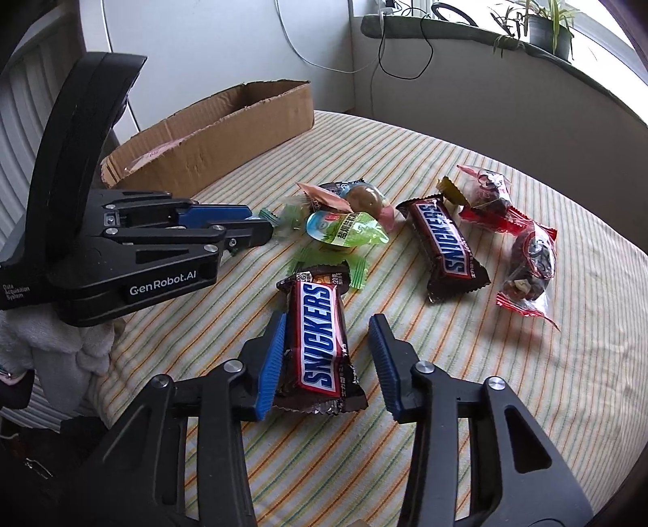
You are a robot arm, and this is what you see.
- excess range of the surface at (490, 113) relative to the surface at (504, 347) (millimeters): 336
- Distance (the surface at (402, 298), the surface at (364, 209)) (millimeters): 68
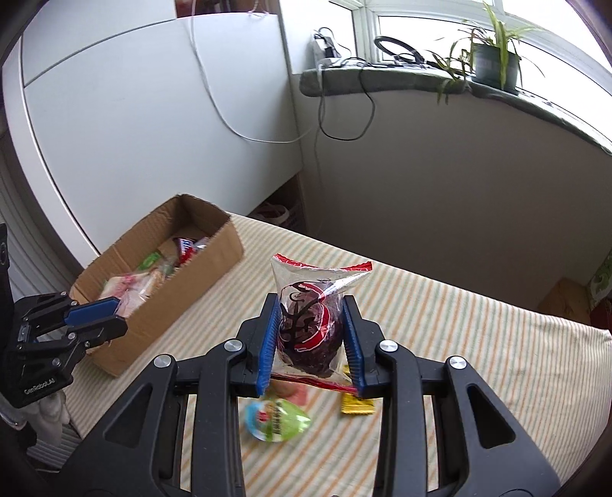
- excess range of the surface at (337, 133) relative to the surface at (173, 148) (millimeters): 221
- Distance (the surface at (321, 72), the surface at (337, 133)) (millimeters): 181
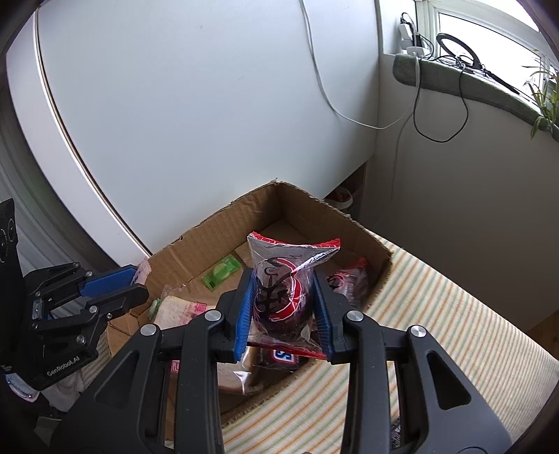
- excess range of the surface at (311, 100) relative to the surface at (224, 233) (millimeters): 76
- Distance (the surface at (158, 119), the surface at (251, 348)) (millimeters): 234
